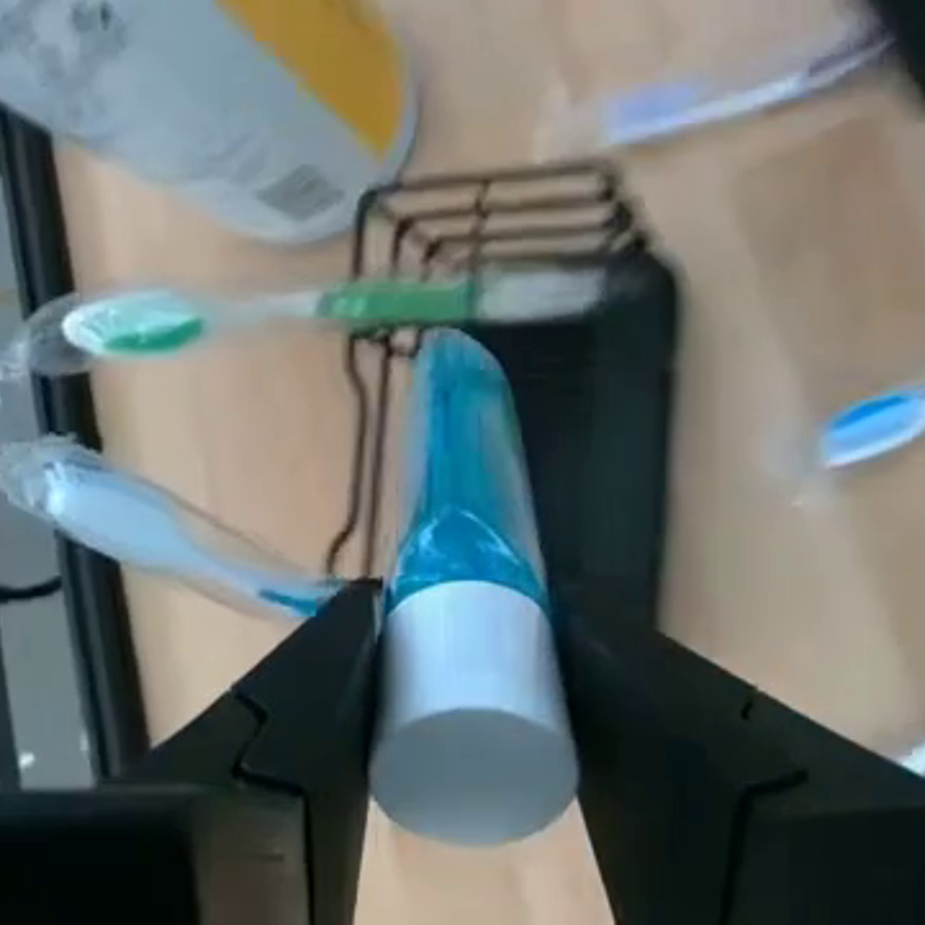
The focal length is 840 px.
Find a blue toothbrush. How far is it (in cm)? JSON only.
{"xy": [882, 422], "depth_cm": 24.9}
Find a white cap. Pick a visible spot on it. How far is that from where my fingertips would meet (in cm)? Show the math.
Where the fingertips would meet: at (461, 616), depth ≈ 11.0 cm
White cap: at (471, 754), depth ≈ 8.6 cm
Forward = object depth − fingertip depth = 8.6 − 11.0 = -2.4 cm
Right of the fingertips ≈ -0.1 cm
Down from the fingertips ≈ 1.0 cm
Total distance = √(forward² + right² + down²) = √((-2.4)² + (-0.1)² + 1.0²) = 2.6 cm
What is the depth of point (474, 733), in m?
0.09
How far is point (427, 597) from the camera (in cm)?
9.8
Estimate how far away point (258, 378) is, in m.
0.37
